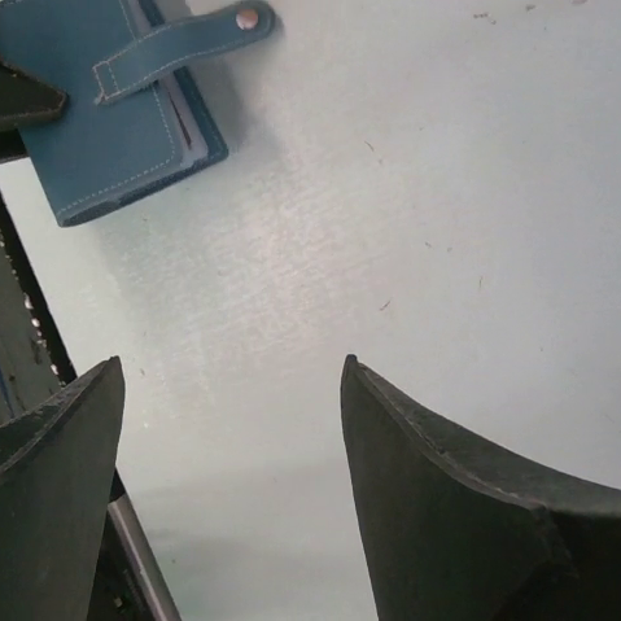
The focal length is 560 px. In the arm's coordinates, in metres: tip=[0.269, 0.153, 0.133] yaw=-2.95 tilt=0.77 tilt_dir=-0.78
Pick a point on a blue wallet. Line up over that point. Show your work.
Blue wallet: pixel (134, 138)
Where the gripper would land: (362, 282)
Offset right in the image ≈ -0.093 m
Offset up in the image ≈ 0.063 m
Image right, in the arm's axes = (cos(yaw), sin(yaw)) = (cos(-2.95), sin(-2.95)) = (-0.982, -0.190)
Image up, in the arm's axes = (-sin(yaw), cos(yaw)) = (0.190, -0.982)
Move = offset right * image right + offset up * image up = -0.093 * (-0.982, -0.190) + 0.063 * (0.190, -0.982) = (0.103, -0.044) m
Goal = tip + move = (0.269, 0.153) + (0.103, -0.044) = (0.372, 0.109) m
Length of the move = sqrt(0.103^2 + (-0.044)^2) = 0.112 m
Lined up to begin with (within 0.02 m)? 0.112 >= 0.02, so no
